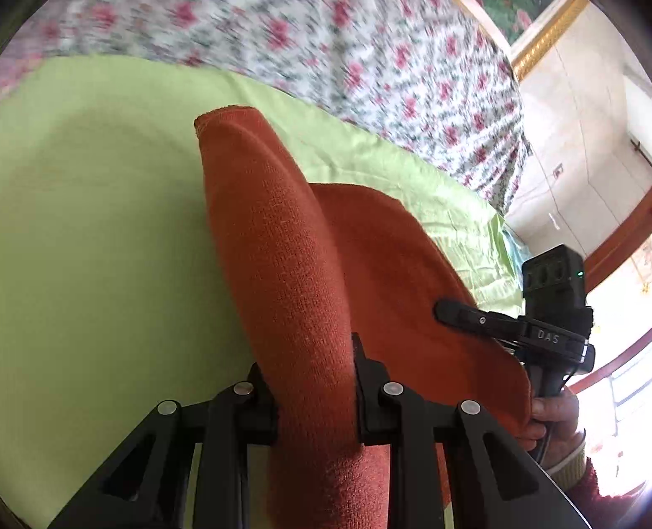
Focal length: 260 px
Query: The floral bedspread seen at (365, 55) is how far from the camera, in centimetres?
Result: It's about 31.9 centimetres away.
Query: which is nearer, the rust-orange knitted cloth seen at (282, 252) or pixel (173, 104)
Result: It's the rust-orange knitted cloth seen at (282, 252).
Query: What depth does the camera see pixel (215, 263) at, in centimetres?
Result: Depth: 20.1 centimetres.
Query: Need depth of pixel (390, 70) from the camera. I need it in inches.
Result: 13.9 inches or so.
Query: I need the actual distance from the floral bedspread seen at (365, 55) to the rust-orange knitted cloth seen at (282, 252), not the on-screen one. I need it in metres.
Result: ~0.411 metres
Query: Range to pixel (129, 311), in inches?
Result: Somewhere near 5.7 inches.
